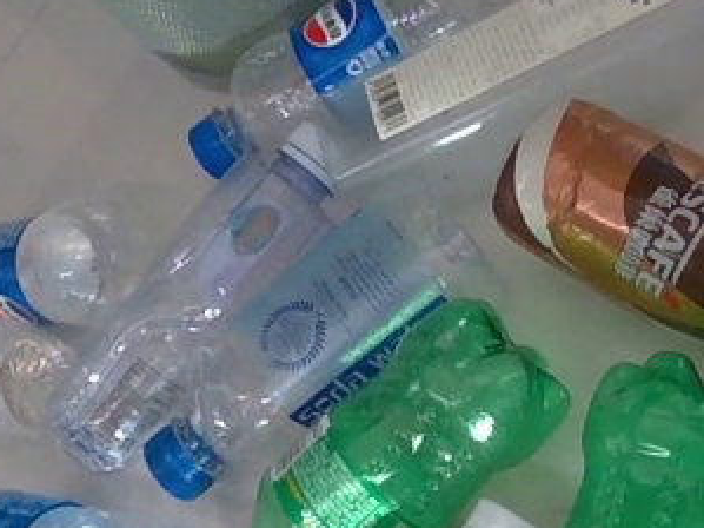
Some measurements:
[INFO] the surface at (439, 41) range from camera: 0.395 meters
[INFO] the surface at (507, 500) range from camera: 0.349 meters
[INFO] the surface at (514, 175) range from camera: 0.337 meters
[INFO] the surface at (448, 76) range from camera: 0.374 meters
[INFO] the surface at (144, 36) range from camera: 0.484 meters
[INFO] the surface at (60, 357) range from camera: 0.436 meters
